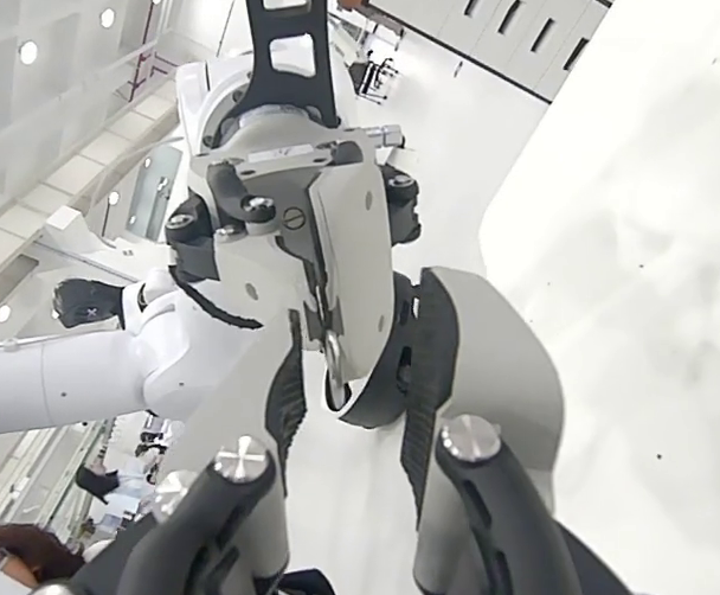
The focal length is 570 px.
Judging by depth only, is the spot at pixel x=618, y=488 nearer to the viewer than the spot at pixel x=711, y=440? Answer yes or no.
no
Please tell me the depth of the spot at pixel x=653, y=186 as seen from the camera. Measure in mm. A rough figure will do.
361 mm
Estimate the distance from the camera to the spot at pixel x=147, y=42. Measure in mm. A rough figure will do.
5856 mm
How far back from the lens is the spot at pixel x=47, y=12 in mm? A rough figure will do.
4483 mm
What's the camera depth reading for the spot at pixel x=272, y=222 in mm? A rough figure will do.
205 mm
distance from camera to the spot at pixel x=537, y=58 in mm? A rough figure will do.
2162 mm
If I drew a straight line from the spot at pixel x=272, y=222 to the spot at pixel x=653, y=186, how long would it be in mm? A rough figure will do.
268 mm
